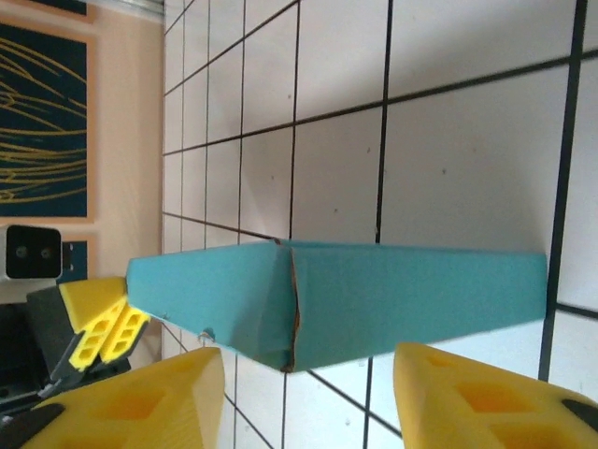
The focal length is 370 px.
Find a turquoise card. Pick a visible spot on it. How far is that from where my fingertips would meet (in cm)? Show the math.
Where the fingertips would meet: at (306, 364), depth ~ 9.3 cm
Turquoise card: at (300, 306), depth ~ 8.6 cm
Forward = object depth - fingertip depth = 8.6 - 9.3 = -0.7 cm
Right of the fingertips ~ -0.2 cm
Down from the fingertips ~ -1.6 cm
Distance = sqrt(forward**2 + right**2 + down**2) = sqrt((-0.7)**2 + (-0.2)**2 + (-1.6)**2) = 1.8 cm
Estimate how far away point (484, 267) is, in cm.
13.2
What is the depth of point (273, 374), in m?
0.347
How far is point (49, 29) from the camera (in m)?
0.612
